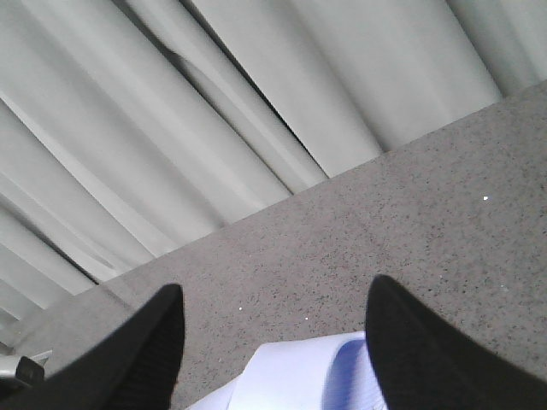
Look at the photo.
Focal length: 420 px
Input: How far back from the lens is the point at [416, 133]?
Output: approx. 60.6 cm
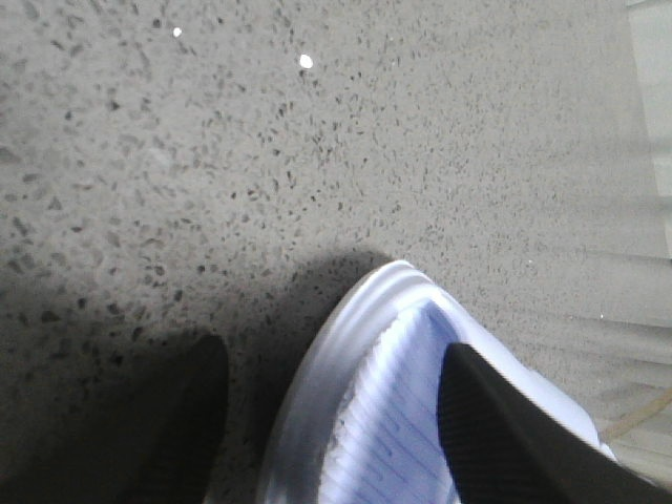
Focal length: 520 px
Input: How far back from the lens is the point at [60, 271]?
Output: approx. 9.8 cm
